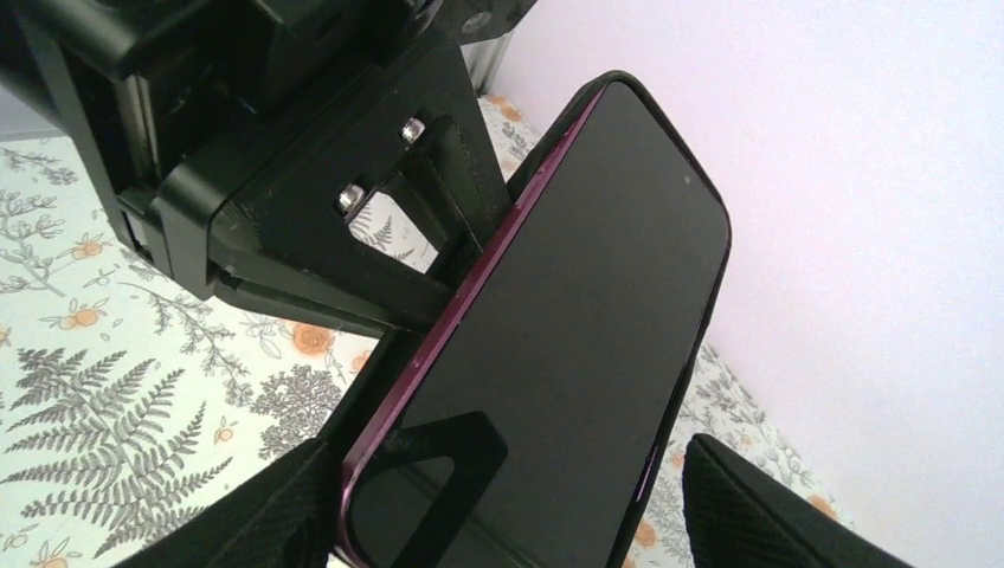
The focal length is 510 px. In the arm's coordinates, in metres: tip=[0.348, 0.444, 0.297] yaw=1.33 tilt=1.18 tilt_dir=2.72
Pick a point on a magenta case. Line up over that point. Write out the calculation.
Magenta case: pixel (441, 329)
Spot straight below the gripper: (505, 477)
Error right in the image ~ -0.019 m
Error up in the image ~ 0.022 m
Image right, in the arm's axes = (cos(yaw), sin(yaw)) = (cos(1.33), sin(1.33)) = (0.238, 0.971)
Image up, in the arm's axes = (-sin(yaw), cos(yaw)) = (-0.971, 0.238)
Move = error right * image right + error up * image up = -0.019 * (0.238, 0.971) + 0.022 * (-0.971, 0.238) = (-0.026, -0.013) m
Target = tip + move = (0.348, 0.444) + (-0.026, -0.013) = (0.322, 0.431) m
Length of the move = sqrt((-0.026)**2 + (-0.013)**2) = 0.029 m
Lined up already (within 0.02 m)? 0.029 >= 0.02, so no
